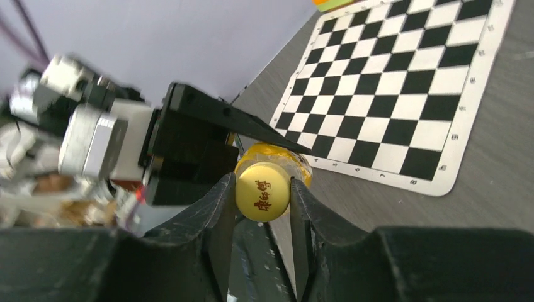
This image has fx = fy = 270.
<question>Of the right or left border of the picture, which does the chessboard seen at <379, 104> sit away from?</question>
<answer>left</answer>
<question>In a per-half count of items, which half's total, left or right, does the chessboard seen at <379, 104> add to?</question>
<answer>right</answer>
